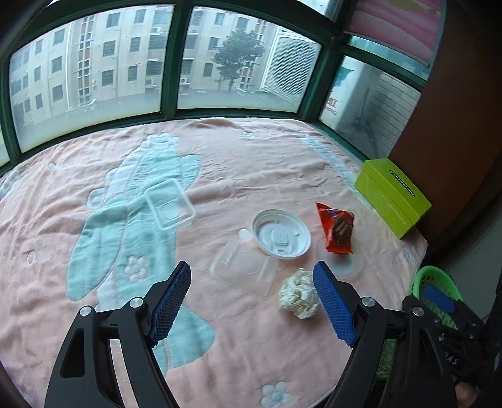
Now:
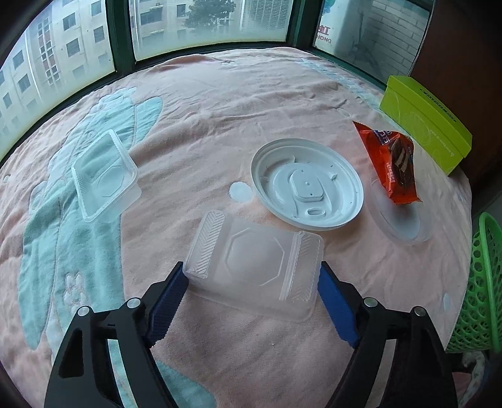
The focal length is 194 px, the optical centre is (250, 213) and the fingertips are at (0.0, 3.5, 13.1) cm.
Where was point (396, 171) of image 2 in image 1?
[334, 234]
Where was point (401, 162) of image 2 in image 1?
[340, 229]
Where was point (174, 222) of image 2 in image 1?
[209, 242]
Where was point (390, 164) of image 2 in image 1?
[330, 230]
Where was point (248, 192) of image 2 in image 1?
[248, 235]
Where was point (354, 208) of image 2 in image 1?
[302, 251]
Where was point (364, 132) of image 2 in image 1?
[320, 210]
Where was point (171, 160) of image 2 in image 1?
[208, 208]
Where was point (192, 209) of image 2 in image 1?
[218, 238]
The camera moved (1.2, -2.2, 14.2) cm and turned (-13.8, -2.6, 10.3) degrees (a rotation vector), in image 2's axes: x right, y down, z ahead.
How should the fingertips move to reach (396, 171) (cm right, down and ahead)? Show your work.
Same point in image 1: (334, 234)
Lens distortion: too large to triangulate
Depth by eye ≈ 13.6 cm
Right of the camera ≈ 13.2 cm
Down from the camera ≈ -3.8 cm
From the fingertips = (right, down, depth) − fingertips = (13.2, -3.8, 13.6) − (0.0, 3.5, 13.1) = (13.2, -7.3, 0.5) cm
Between the fingers? no
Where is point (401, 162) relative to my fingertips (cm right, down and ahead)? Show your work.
Same point in image 1: (340, 229)
Lens distortion: too large to triangulate
Depth by eye ≈ 13.8 cm
Right of the camera ≈ 14.4 cm
Down from the camera ≈ -4.9 cm
From the fingertips = (right, down, depth) − fingertips = (14.4, -4.9, 13.8) − (0.0, 3.5, 13.1) = (14.4, -8.4, 0.7) cm
Between the fingers? no
